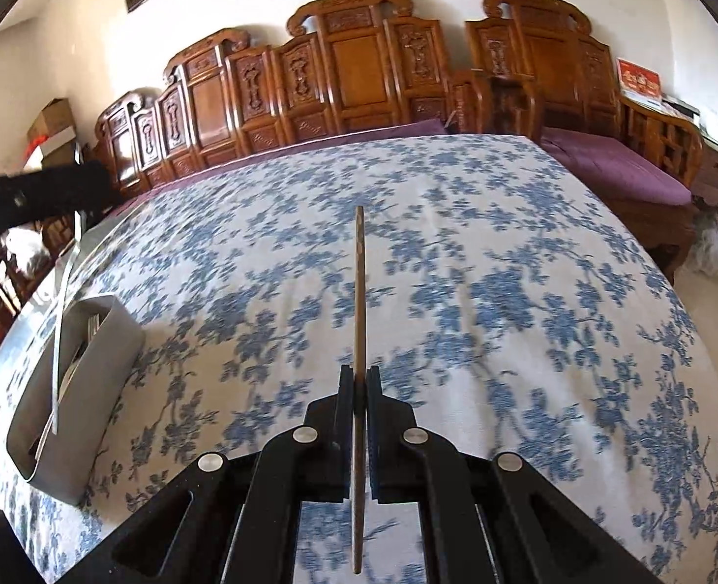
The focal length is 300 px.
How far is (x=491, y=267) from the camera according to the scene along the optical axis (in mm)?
236

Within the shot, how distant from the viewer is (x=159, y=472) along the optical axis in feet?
0.484

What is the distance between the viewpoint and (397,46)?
894 mm

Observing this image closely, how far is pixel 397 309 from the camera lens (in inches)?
8.71

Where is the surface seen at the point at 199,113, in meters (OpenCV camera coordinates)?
(-0.764, -0.865, 1.123)

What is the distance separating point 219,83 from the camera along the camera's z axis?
1041 mm

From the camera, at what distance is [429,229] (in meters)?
0.290

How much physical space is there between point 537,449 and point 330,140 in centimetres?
115.3

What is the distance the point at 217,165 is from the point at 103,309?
1.228m

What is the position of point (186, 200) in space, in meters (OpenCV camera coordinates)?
(-0.366, -0.197, 0.548)

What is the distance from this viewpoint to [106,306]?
0.776 feet

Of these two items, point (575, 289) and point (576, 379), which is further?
point (575, 289)

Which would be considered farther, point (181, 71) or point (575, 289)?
point (181, 71)

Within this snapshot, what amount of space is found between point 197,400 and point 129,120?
1870 millimetres

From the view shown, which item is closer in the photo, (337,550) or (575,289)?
(337,550)

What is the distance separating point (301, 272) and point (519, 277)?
19.1 centimetres

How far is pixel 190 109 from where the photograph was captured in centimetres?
111.7

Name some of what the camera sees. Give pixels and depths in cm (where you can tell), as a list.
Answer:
- thin brown chopstick [359, 290]
- grey utensil tray [115, 358]: 20.5 cm
